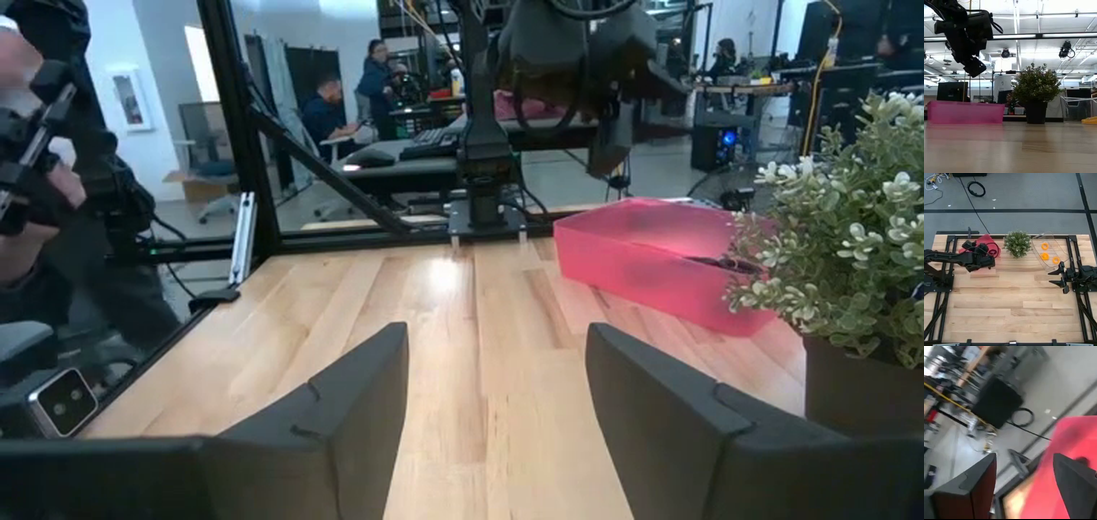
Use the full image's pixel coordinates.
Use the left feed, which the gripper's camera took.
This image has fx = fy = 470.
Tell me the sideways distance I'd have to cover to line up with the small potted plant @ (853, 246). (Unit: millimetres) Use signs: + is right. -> 187
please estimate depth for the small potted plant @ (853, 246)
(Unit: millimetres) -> 232
